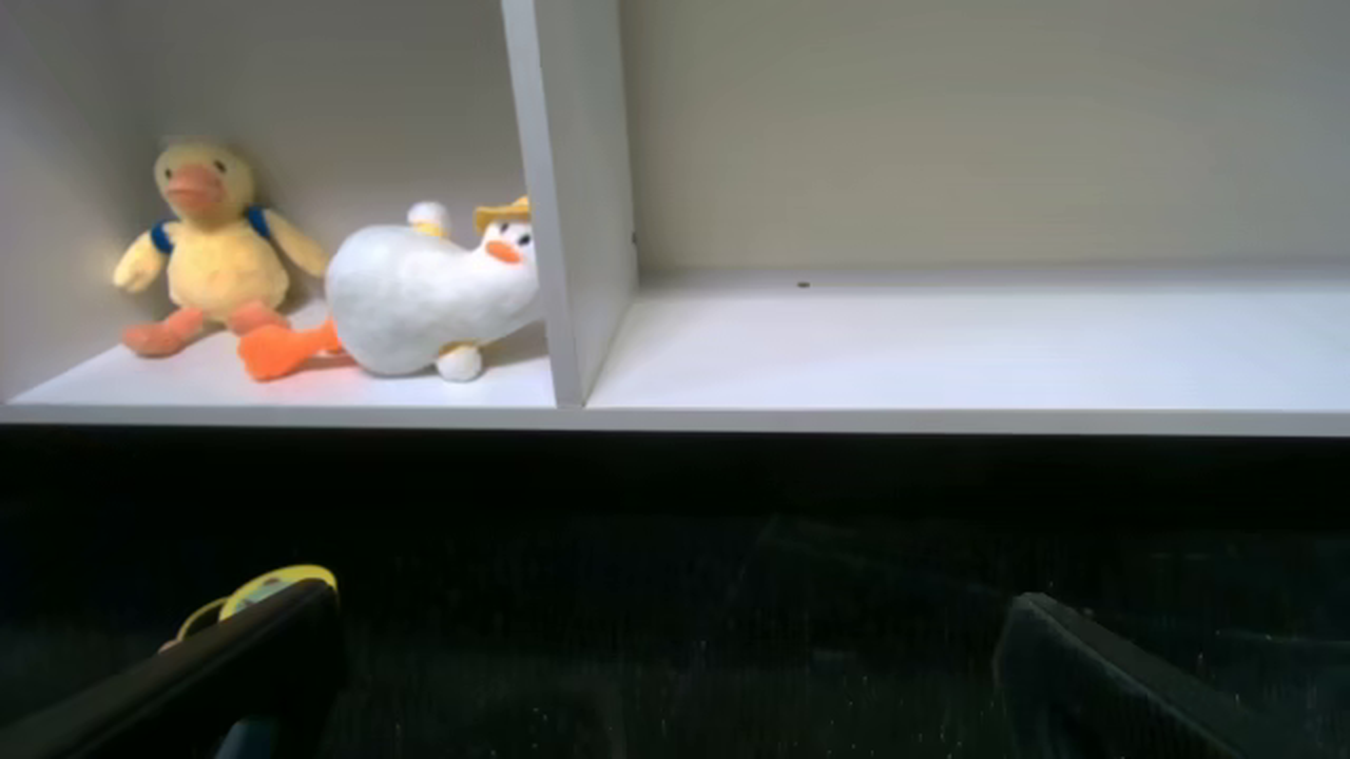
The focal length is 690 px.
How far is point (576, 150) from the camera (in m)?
0.317
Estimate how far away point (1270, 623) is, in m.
0.291
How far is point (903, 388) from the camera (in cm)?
31.8
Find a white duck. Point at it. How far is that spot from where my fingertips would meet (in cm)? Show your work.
Where the fingertips would meet: at (673, 598), depth: about 9.9 cm
White duck: at (422, 296), depth: about 33.2 cm
Ahead = object depth - fingertip depth = 33.2 - 9.9 = 23.3 cm
Right of the fingertips: about -12.0 cm
Down from the fingertips: about -7.4 cm
Total distance = sqrt(ahead^2 + right^2 + down^2) = sqrt(23.3^2 + (-12.0)^2 + (-7.4)^2) = 27.2 cm
